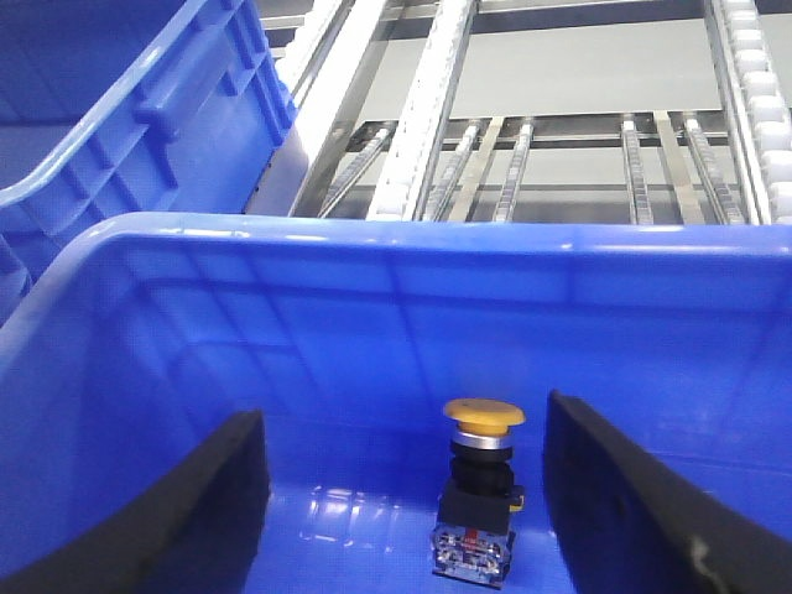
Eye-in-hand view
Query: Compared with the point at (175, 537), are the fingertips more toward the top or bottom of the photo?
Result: top
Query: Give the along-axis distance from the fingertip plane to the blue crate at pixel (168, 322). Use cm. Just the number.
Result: 16.8
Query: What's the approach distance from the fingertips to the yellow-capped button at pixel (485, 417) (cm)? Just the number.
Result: 12.9
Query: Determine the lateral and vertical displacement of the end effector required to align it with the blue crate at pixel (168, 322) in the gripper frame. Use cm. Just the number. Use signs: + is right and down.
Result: -10.9, 4.8
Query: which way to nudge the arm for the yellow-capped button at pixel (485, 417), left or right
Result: right
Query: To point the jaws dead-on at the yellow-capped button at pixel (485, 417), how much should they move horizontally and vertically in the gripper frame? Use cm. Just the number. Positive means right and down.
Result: 3.8, 7.7
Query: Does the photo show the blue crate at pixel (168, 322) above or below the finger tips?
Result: above
